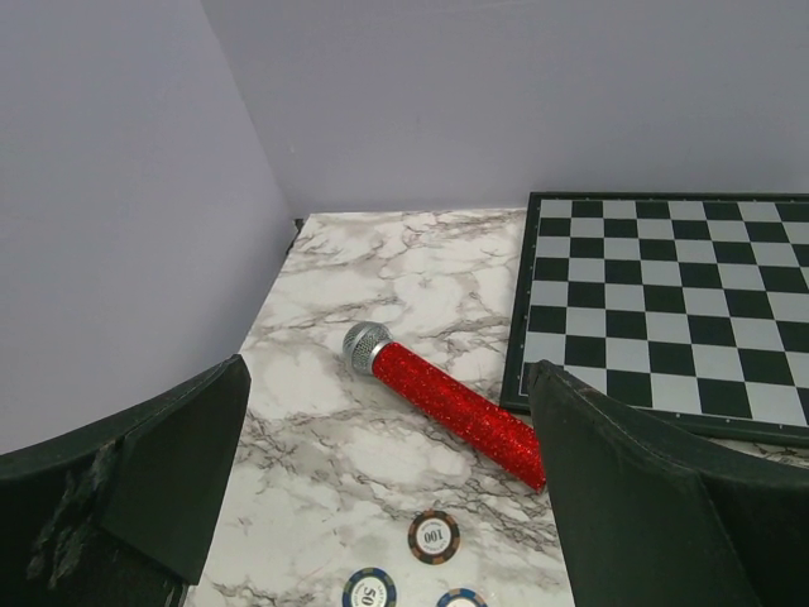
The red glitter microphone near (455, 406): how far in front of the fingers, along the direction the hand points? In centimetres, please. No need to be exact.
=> 12
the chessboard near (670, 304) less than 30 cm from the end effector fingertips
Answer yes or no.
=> No
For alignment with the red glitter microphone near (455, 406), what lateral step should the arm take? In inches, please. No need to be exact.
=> right: 2
